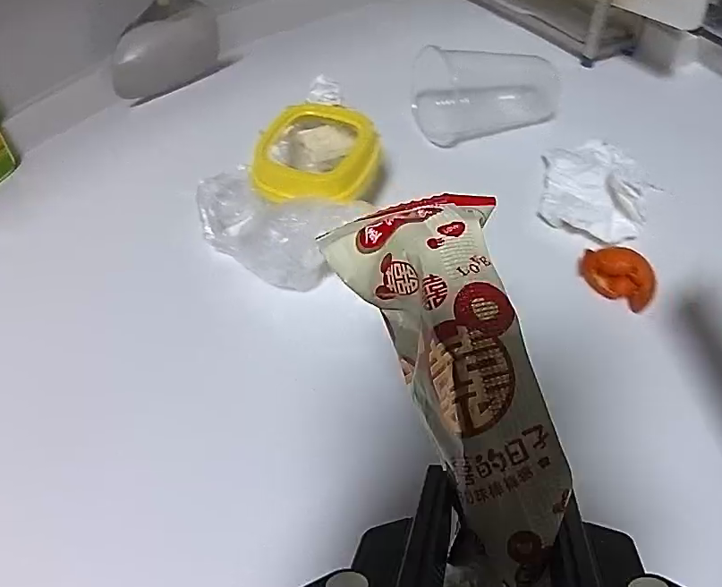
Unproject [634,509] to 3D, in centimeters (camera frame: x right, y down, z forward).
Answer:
(12.3, 10.0, 21.6)

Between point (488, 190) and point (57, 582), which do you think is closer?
point (57, 582)

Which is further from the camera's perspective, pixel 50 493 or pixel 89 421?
pixel 89 421

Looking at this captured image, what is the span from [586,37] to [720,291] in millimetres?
292

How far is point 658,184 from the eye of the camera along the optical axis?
353 mm

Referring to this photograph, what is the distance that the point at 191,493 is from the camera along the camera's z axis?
0.782 feet

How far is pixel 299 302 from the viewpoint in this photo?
30.1 cm

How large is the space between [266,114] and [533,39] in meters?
0.278

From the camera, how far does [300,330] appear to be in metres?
0.289

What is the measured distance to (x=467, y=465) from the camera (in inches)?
3.63

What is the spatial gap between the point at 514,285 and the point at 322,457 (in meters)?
0.142

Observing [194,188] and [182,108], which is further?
[182,108]

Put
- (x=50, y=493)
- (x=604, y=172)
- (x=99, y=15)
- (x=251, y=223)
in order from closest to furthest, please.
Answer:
(x=50, y=493) → (x=251, y=223) → (x=604, y=172) → (x=99, y=15)

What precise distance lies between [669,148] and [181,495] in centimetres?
41.8

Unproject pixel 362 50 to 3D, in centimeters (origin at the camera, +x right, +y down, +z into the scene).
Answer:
(-0.8, -22.5, 47.7)

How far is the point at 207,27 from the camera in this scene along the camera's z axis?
40.6 centimetres

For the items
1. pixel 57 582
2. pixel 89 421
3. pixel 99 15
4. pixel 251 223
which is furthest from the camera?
pixel 99 15

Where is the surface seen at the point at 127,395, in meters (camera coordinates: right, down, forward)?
(-0.128, 0.050, 0.272)

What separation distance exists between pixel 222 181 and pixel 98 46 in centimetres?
22.0

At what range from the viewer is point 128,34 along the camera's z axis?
1.215 ft

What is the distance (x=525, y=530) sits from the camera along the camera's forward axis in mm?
89

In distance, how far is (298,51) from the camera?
1.584 feet

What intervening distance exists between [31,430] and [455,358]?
0.271m
